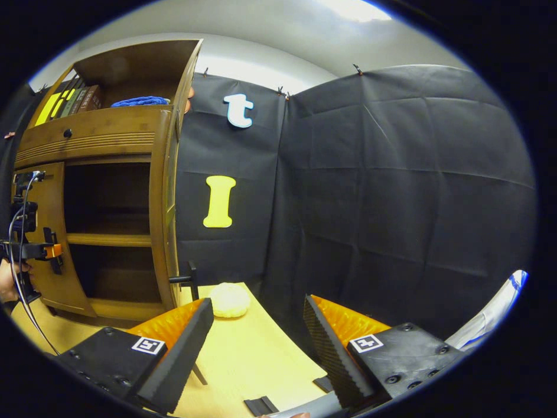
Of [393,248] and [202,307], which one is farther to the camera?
[393,248]

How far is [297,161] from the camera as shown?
1013 millimetres

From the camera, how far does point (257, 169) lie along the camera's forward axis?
106.8cm

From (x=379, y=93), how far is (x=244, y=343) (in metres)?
1.178

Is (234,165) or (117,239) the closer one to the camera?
(117,239)

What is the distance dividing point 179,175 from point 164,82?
0.545 metres

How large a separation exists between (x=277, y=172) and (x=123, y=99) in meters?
0.972

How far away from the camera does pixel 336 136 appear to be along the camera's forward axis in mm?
791

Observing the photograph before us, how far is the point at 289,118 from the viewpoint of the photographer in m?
1.066

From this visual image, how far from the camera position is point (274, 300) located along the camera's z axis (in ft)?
3.672

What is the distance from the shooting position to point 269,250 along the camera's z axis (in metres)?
1.193

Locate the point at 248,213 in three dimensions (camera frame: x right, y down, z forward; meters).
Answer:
(-0.168, 0.031, 1.073)

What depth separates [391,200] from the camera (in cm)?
60.2

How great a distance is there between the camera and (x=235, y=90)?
3.045 ft

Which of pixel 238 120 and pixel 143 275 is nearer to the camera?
pixel 143 275

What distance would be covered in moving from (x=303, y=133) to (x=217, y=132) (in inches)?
18.42

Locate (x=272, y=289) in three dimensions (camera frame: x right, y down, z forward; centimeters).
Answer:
(-3.1, 60.3, 114.2)

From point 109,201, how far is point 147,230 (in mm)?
298

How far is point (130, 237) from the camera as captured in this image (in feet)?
1.148

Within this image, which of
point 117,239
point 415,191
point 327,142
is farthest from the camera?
point 327,142

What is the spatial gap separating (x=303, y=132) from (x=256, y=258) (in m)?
0.892

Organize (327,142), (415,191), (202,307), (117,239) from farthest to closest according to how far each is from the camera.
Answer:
(327,142) > (415,191) > (117,239) > (202,307)

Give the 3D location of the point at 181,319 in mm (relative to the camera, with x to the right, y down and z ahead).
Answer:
(-61, 83, 92)
